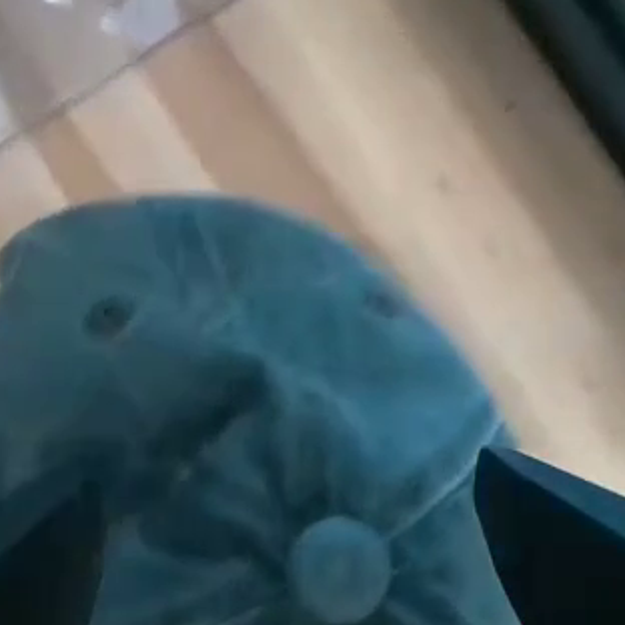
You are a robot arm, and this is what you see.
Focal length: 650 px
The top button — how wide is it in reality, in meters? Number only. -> 0.018
